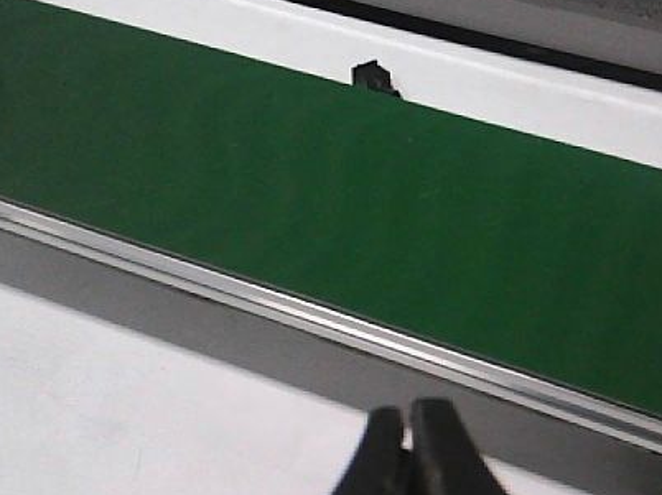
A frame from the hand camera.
the spot at pixel (310, 484) further from lens than the spot at pixel (424, 92) -> Nope
the spot at pixel (264, 101) further from lens than the spot at pixel (552, 466) -> Yep
Depth of the spot at pixel (435, 388) from the viewer, in cm? -> Roughly 37.6 cm.
depth from camera for the spot at pixel (190, 339)
Measure in cm. -> The camera is 41.3 cm from the spot at pixel (190, 339).
So how far away from us is the spot at pixel (272, 329) in this picture, in cm? -> Close to 39.4 cm.
Measure the spot at pixel (552, 466) to the spot at pixel (310, 484), straight line. Measure in cm. -> Around 11.0 cm.
